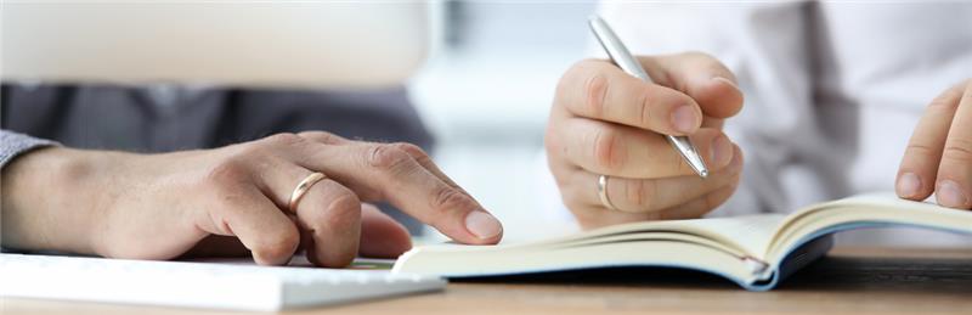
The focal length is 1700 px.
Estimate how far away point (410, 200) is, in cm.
75.8
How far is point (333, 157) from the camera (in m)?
0.774
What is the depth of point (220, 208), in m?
0.734
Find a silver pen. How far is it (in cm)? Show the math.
Pixel: (640, 73)
Edge pixels: (593, 16), (705, 176)
Apparent size = √((705 - 593)² + (176 - 16)²) = 195 px
Actual size ≈ 9.5 cm
Depth = focal length · actual size / apparent size = 1700 · 9.5 / 195 = 82.8 cm
